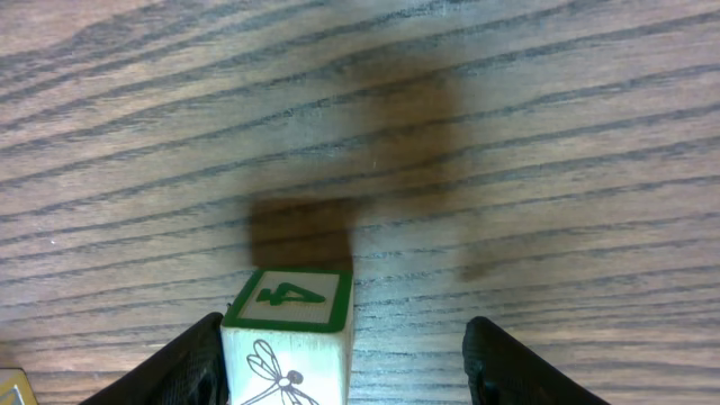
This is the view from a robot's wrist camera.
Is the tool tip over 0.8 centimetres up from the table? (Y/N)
Y
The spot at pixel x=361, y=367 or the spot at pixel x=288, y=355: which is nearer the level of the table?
the spot at pixel x=361, y=367
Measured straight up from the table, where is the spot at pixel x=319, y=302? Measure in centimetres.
2.2 centimetres
